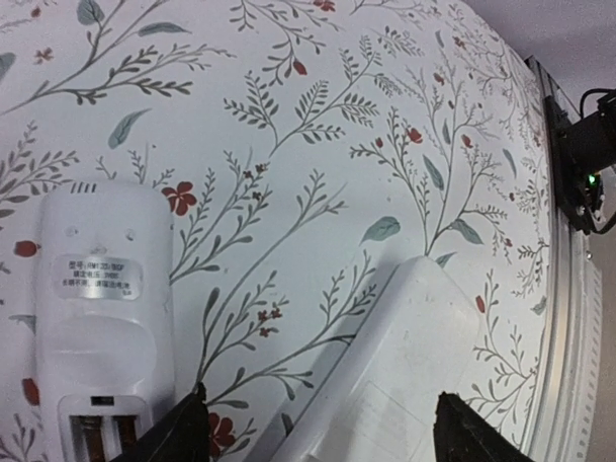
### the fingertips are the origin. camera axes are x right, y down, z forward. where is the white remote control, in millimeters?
(-63, -33, -12)

